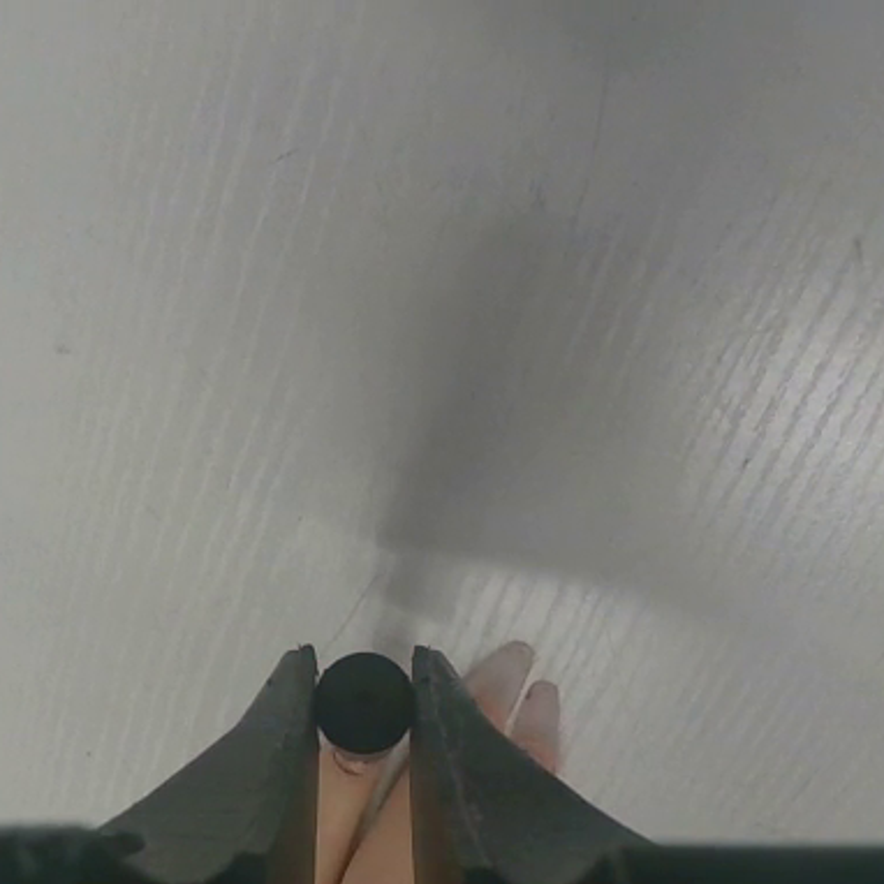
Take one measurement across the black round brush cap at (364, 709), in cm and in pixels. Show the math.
Physical size ~ 1.5 cm
Opposite edges: (364, 653), (364, 755)
Size in the image = 755 - 653 = 102 px
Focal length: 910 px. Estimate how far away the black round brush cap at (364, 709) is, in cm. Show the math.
Distance = focal length * physical size / size in the image = 910 * 1.5 / 102 = 13.4 cm
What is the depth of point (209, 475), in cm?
17.7
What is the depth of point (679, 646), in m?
0.167
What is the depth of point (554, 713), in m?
0.178
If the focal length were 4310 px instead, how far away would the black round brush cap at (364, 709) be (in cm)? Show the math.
Distance = focal length * physical size / size in the image = 4310 * 1.5 / 102 = 63.4 cm
